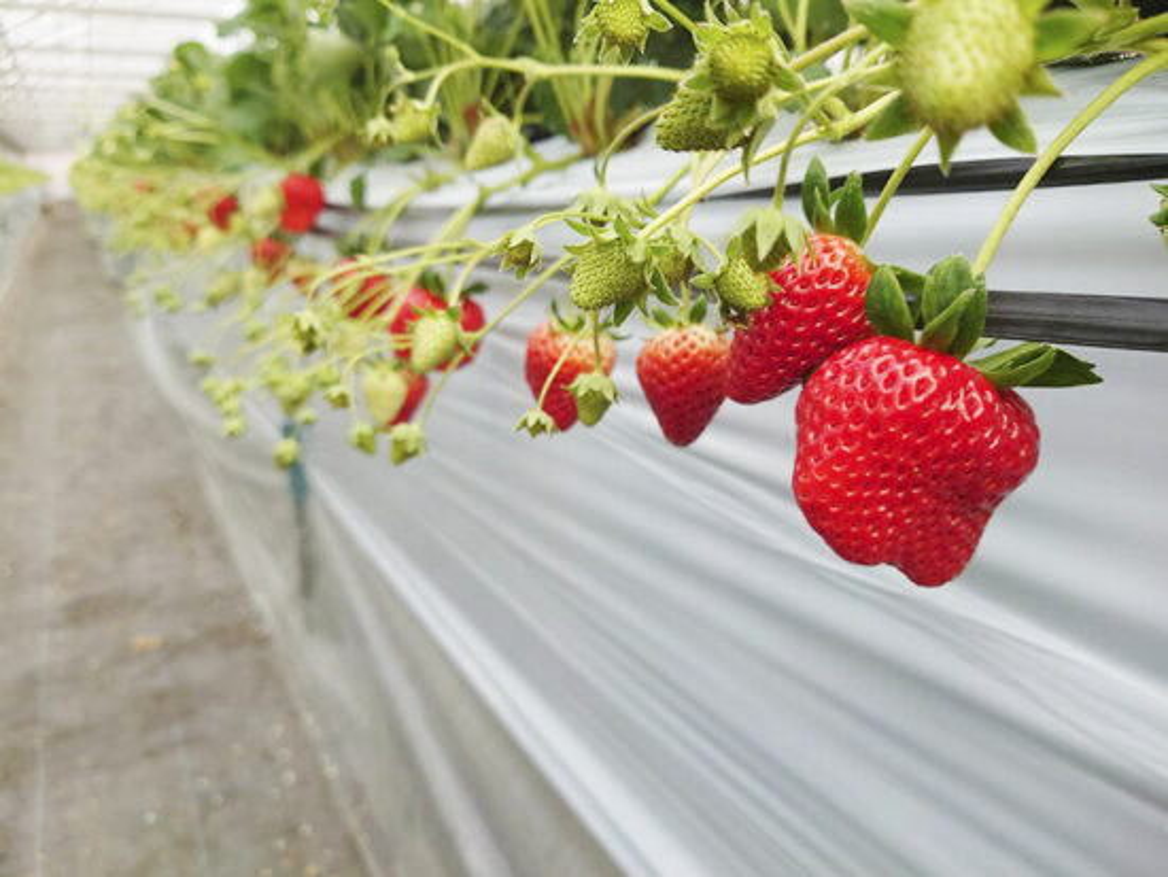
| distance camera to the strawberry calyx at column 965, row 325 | 28 centimetres |
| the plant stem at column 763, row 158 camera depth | 30 centimetres |
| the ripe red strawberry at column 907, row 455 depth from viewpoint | 28 centimetres |
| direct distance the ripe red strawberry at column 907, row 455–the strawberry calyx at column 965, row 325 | 3 centimetres |
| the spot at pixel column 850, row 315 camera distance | 29 centimetres |
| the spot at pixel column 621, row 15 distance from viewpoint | 27 centimetres |
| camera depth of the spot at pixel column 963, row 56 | 20 centimetres |
